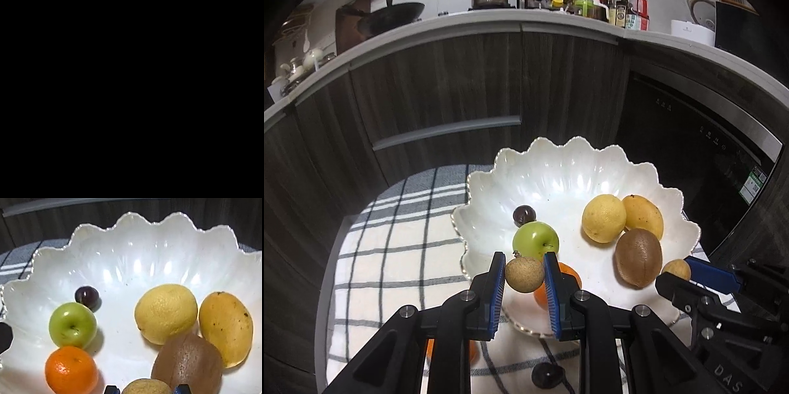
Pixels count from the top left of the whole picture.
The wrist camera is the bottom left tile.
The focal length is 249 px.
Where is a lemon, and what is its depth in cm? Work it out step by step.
Position in the image: (166, 314)
Edge pixels: (137, 327), (194, 297)
Size in the image = sqrt((194 - 137)**2 + (327 - 297)**2) = 64 px
True size ~ 6.0 cm
Distance = focal length * true size / size in the image = 249 * 6.0 / 64 = 23.3 cm
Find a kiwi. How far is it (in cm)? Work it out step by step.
Position in the image: (187, 368)
Edge pixels: (161, 347), (220, 384)
Size in the image = sqrt((220 - 161)**2 + (384 - 347)**2) = 70 px
True size ~ 5.5 cm
Distance = focal length * true size / size in the image = 249 * 5.5 / 70 = 19.6 cm
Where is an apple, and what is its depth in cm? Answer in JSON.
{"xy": [72, 325], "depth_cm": 22.5}
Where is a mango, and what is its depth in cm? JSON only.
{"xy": [226, 329], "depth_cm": 20.9}
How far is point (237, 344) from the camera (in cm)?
20.2
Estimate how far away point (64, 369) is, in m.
0.20
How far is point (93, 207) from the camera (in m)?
0.71
